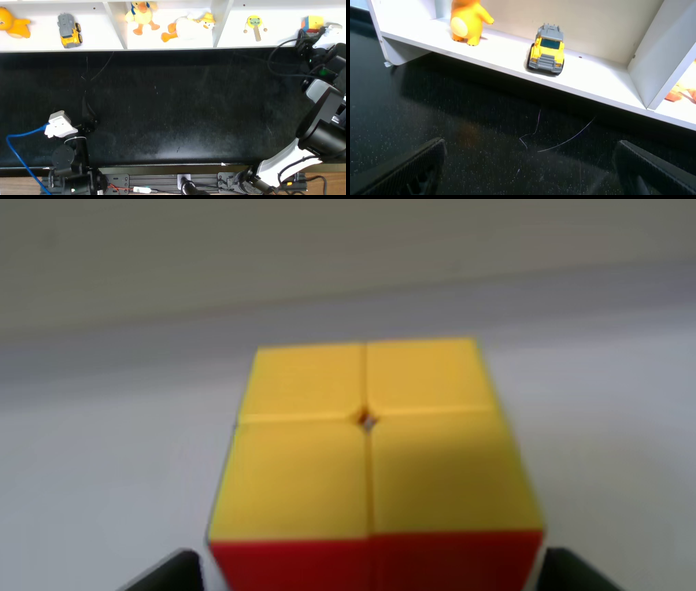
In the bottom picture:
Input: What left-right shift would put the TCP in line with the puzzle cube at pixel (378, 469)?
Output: right by 0.7 cm
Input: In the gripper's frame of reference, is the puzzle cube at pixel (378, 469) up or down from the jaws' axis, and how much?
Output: up by 2.5 cm
